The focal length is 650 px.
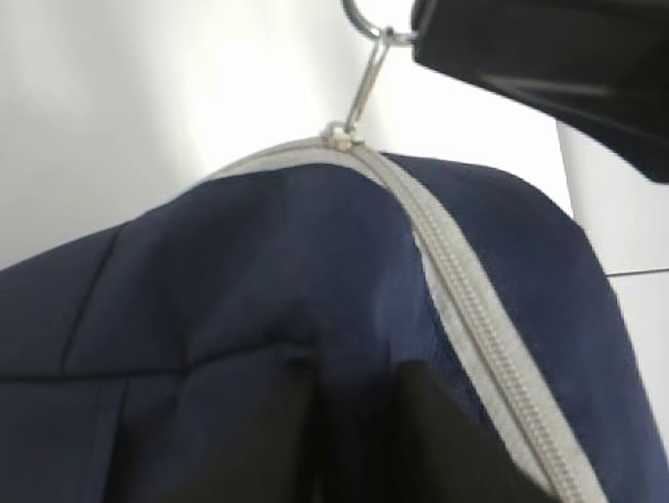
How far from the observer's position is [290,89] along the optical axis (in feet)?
1.165

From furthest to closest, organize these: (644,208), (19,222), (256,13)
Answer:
(644,208) > (256,13) > (19,222)

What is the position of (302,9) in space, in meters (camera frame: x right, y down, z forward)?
(-0.018, -0.137, 0.373)

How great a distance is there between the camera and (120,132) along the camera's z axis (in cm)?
27.8

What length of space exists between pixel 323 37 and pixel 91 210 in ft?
0.607

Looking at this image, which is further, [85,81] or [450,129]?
[450,129]

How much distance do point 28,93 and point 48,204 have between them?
0.140 feet

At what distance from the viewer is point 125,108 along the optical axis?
28.2 cm

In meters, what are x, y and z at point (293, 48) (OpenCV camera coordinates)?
(-0.023, -0.112, 0.362)

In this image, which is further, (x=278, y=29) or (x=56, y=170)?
(x=278, y=29)

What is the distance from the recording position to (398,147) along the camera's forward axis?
424 millimetres

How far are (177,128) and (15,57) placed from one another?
0.232 feet

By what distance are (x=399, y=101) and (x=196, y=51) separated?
159 mm

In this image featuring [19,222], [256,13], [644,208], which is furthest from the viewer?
[644,208]

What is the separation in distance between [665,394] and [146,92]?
585 millimetres

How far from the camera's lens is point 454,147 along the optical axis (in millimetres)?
473

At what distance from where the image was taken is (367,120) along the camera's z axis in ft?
1.321

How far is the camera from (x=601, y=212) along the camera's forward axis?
67.1cm

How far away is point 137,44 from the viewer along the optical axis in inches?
11.46

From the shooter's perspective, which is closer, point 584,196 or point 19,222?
point 19,222

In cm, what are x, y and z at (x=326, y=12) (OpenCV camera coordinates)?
(-0.5, -14.1, 38.8)

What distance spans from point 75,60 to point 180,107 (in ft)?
0.161

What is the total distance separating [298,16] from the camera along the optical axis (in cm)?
36.9
